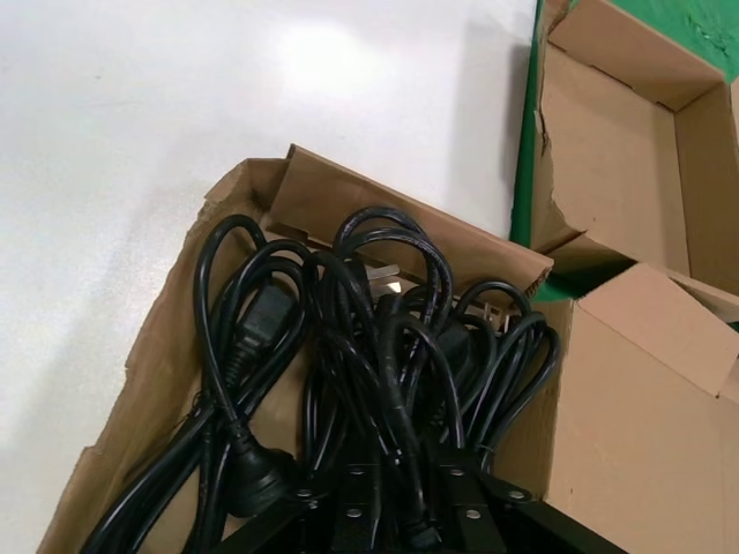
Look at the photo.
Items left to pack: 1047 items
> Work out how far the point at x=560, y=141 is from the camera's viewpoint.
0.39 meters.
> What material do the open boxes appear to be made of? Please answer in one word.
Cardboard
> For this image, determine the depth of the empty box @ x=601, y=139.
0.41 meters.
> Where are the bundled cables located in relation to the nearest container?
The bundled cables are inside an open cardboard box.
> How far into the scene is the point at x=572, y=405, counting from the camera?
0.27 meters.
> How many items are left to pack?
1047 items
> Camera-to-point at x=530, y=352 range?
0.26 meters.
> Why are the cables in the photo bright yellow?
They are black, not yellow.
